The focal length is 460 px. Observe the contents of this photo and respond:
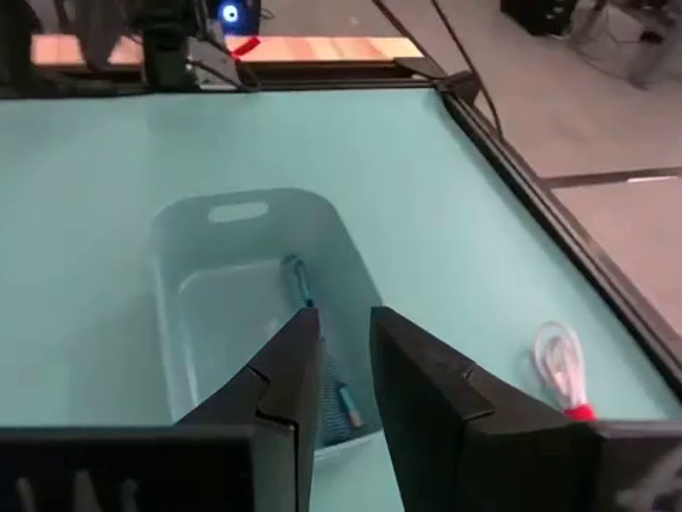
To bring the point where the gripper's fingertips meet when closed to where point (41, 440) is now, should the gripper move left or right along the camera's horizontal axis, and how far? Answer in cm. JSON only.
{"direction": "left", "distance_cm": 2.6}

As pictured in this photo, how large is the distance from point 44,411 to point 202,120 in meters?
0.331

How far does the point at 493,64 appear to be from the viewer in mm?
2408

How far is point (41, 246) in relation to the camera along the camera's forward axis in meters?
0.361

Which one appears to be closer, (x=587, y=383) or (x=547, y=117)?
(x=587, y=383)

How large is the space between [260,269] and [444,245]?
173 millimetres

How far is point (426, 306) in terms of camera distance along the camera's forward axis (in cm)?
38.9

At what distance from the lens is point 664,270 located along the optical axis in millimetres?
1593

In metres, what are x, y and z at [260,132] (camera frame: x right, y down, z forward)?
(-0.088, -0.135, 0.500)

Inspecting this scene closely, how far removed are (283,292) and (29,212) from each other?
233 millimetres

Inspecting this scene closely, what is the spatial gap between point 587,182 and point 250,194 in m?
1.844

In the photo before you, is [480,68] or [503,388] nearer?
[503,388]

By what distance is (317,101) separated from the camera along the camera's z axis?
0.557 metres

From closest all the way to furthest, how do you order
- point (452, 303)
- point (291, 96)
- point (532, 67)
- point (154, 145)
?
point (452, 303)
point (154, 145)
point (291, 96)
point (532, 67)

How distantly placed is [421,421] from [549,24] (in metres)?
3.230

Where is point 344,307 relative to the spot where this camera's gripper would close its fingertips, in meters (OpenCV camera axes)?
(-0.001, 0.022, 0.244)

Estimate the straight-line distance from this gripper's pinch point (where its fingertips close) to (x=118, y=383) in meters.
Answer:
0.258

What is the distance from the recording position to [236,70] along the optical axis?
552mm

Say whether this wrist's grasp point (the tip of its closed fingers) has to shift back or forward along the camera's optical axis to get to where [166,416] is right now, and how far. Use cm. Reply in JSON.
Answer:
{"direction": "forward", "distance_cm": 18.7}

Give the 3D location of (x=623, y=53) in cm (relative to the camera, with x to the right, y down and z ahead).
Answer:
(162.3, -116.9, 273.5)

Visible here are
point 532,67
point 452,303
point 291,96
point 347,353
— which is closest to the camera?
point 347,353

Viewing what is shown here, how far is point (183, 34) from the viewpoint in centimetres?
48.3

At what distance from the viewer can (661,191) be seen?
1898 mm

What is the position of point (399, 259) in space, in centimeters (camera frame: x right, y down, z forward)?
(5.2, 0.3, 41.8)

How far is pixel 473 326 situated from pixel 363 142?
0.242 metres

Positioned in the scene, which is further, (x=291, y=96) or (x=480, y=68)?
(x=480, y=68)

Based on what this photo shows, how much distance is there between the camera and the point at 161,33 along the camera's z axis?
1.559ft
